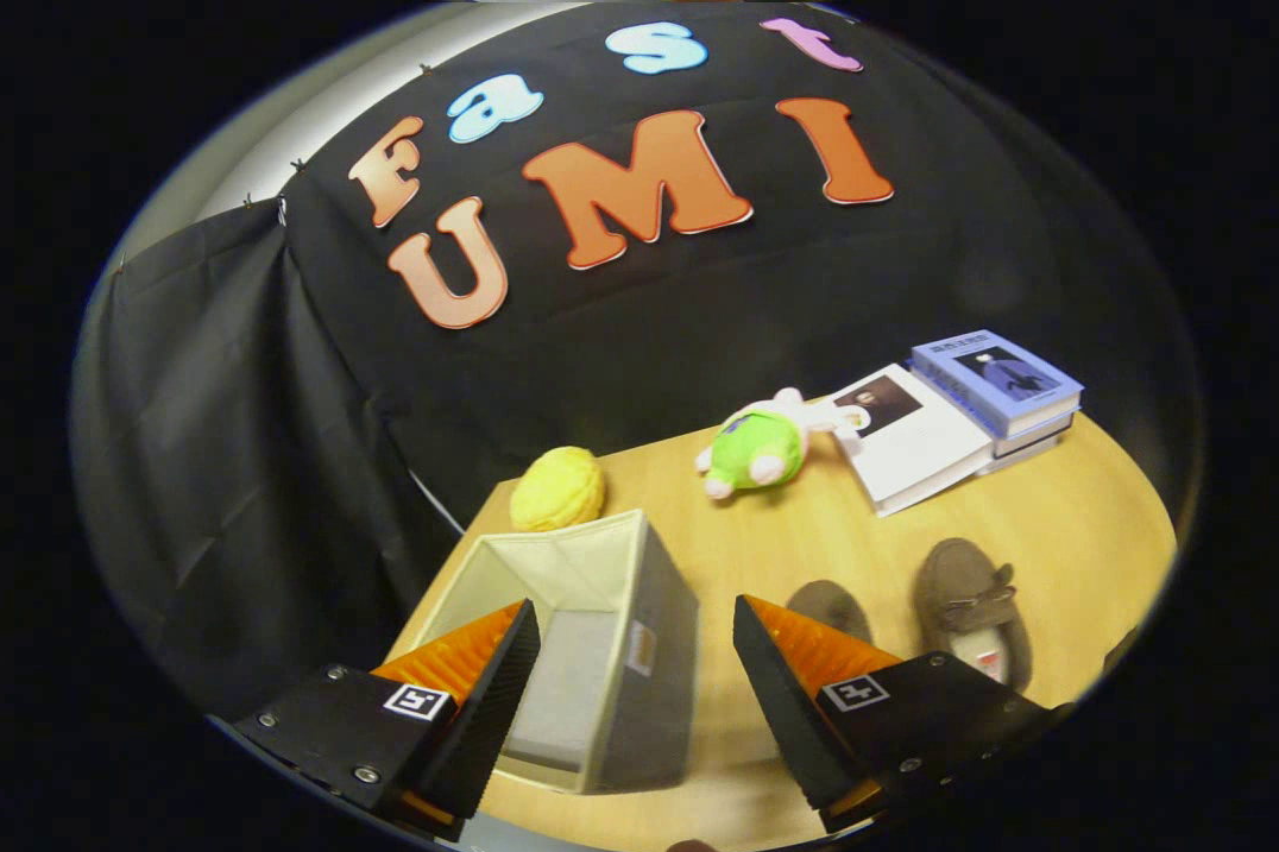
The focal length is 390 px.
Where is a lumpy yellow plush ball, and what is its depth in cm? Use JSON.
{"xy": [561, 488], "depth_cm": 54.6}
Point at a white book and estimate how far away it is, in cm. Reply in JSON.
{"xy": [921, 447], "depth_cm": 36.1}
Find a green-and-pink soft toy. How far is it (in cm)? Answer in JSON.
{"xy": [751, 459], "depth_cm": 42.1}
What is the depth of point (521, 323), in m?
0.74
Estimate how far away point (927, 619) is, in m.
0.22
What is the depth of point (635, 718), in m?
0.17
